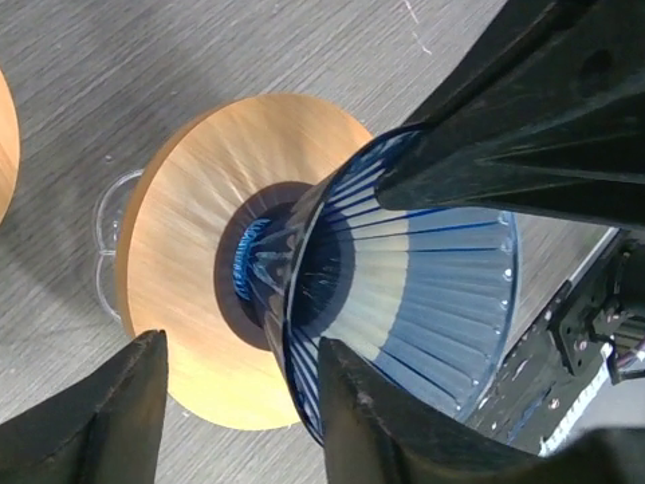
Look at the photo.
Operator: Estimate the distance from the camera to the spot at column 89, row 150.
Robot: 24.8 cm
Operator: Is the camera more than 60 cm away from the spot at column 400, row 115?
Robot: no
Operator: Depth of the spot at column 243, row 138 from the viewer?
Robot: 18.9 cm
